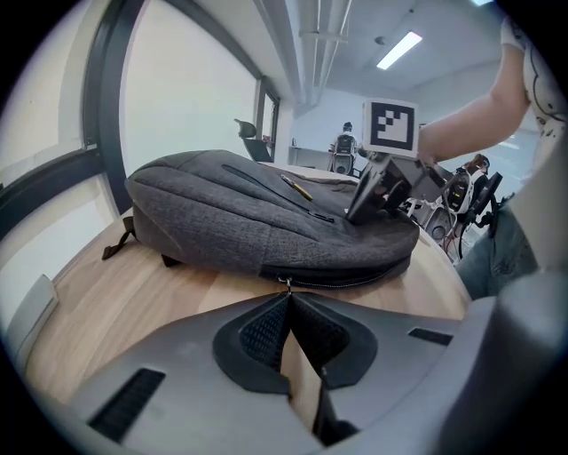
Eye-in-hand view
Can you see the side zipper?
yes
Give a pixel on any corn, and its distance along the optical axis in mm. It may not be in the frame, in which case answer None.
None
